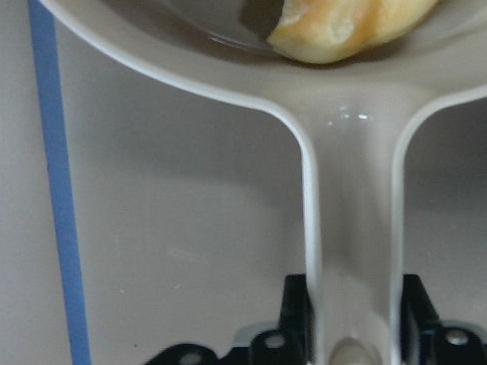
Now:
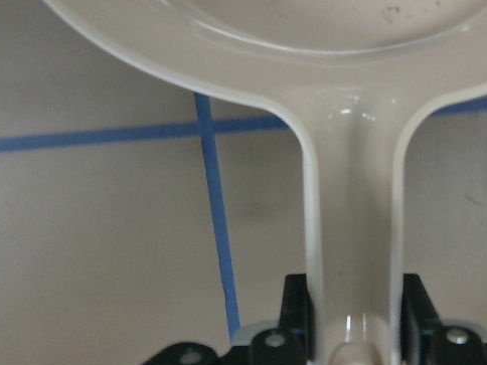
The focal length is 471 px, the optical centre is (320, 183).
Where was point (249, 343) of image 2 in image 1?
on the gripper
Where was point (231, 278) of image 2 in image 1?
out of view
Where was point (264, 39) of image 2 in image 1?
out of view
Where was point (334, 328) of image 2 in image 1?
moved
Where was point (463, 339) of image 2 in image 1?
on the gripper
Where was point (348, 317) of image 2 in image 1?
moved
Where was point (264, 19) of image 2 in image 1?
out of view
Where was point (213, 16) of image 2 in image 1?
out of view
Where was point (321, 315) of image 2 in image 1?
moved
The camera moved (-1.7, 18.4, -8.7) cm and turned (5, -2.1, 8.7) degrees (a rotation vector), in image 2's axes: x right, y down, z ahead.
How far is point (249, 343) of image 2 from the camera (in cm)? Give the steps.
Same point in image 1: it moves with the camera, so can't triangulate
Estimated depth ≈ 11.0 cm
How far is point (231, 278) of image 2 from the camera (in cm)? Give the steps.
Same point in image 1: out of view, so can't triangulate
Estimated depth ≈ 35.5 cm
